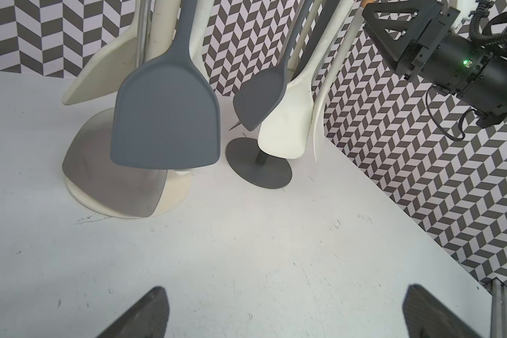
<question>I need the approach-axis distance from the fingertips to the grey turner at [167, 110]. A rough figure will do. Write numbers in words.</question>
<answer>One hundred forty-six millimetres</answer>
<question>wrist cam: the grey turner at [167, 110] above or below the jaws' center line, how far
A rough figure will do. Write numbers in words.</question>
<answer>Up by twenty-three millimetres</answer>
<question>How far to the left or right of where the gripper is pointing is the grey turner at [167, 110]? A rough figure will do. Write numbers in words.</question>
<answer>Left by ninety-five millimetres</answer>
